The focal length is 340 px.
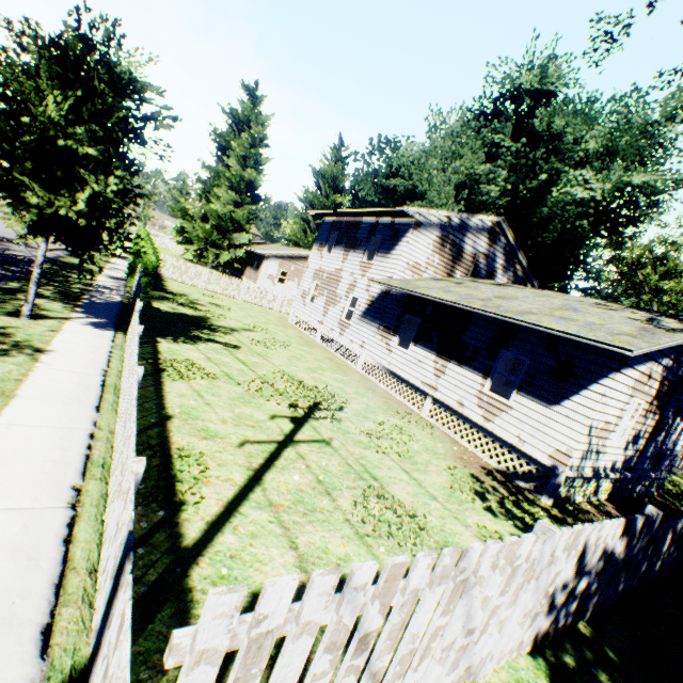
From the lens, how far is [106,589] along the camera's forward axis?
2.80m

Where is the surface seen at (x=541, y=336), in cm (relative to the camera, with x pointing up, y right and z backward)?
(15, 612, -1044)

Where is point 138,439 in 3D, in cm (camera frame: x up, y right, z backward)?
(-165, -344, -578)

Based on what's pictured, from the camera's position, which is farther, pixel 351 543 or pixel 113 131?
pixel 113 131

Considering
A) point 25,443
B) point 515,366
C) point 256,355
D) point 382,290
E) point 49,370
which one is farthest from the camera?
point 515,366

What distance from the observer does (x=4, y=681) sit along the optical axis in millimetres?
2430

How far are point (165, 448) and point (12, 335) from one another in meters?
5.00

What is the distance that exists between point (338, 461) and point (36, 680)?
18.1 ft

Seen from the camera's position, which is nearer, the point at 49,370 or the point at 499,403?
the point at 49,370

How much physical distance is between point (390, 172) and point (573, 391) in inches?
1174

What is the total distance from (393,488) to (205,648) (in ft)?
20.0

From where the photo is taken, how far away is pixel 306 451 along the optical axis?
294 inches

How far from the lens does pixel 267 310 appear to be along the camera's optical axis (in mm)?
28344

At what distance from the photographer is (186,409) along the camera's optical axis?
7.36 meters

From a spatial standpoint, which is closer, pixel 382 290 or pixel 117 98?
pixel 117 98

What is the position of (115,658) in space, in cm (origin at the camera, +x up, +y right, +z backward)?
(-187, -133, -202)

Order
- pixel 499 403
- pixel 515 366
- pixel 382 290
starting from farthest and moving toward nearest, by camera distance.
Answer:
pixel 515 366 > pixel 382 290 > pixel 499 403

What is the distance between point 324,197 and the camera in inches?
1716

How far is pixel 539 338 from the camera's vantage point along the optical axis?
1048 cm

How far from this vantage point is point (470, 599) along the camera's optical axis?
9.91 feet

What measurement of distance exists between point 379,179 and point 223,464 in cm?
3266

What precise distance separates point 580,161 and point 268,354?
118ft

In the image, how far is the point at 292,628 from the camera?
6.57 feet
